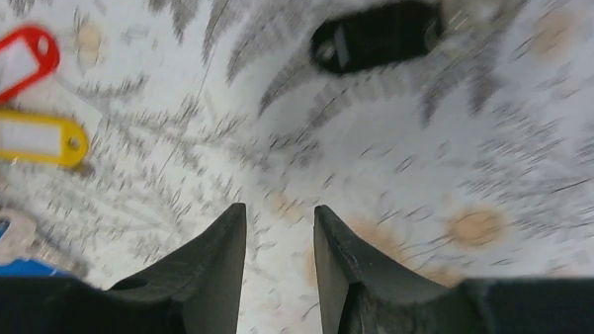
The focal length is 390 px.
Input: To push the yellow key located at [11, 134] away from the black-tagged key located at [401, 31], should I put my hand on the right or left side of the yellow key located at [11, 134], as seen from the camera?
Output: right
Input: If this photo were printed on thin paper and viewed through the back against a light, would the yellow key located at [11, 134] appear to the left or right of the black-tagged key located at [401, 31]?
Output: right
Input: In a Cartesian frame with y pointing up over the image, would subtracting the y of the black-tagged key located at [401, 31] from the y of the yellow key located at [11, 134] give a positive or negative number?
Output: negative
